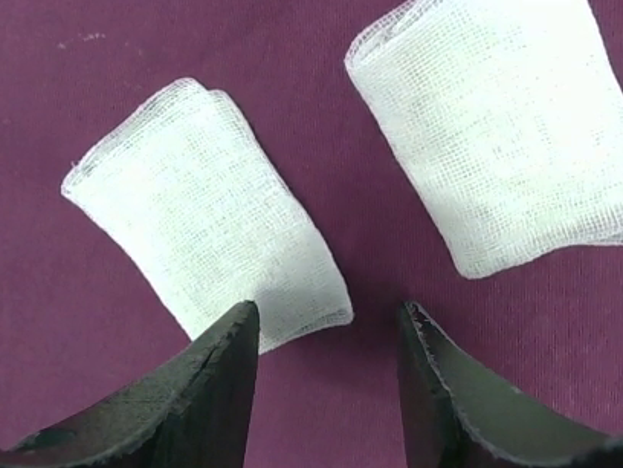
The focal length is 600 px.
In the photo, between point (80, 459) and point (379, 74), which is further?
point (379, 74)

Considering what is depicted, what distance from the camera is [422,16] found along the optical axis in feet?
0.404

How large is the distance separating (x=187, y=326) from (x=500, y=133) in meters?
0.096

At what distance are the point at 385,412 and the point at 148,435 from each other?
0.096m

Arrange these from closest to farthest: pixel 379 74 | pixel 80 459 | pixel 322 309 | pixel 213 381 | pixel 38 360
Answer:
pixel 80 459 → pixel 213 381 → pixel 379 74 → pixel 322 309 → pixel 38 360

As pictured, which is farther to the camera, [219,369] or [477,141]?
[477,141]

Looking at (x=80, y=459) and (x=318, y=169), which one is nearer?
(x=80, y=459)

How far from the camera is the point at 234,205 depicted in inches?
5.89

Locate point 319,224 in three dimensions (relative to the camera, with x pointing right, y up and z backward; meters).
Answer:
(0.002, 0.003, -0.148)

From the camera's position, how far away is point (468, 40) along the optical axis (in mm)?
124

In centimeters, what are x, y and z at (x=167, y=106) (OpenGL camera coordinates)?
(-3.5, 3.1, -14.8)

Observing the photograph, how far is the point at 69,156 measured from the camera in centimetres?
15.9

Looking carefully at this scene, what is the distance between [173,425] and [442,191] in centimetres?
8.2

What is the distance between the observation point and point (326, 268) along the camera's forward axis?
5.88 inches

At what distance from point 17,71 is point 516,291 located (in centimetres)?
13.7

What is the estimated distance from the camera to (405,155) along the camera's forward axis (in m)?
0.136

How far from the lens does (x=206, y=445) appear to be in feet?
0.304

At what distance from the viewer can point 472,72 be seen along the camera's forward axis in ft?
0.412

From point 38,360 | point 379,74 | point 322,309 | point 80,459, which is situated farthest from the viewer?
point 38,360

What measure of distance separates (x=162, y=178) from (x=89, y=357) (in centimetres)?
6.1

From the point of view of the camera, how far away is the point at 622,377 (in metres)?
0.139

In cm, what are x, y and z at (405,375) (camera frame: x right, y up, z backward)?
(1.9, -2.8, -12.0)

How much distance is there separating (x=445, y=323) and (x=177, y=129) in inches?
3.21
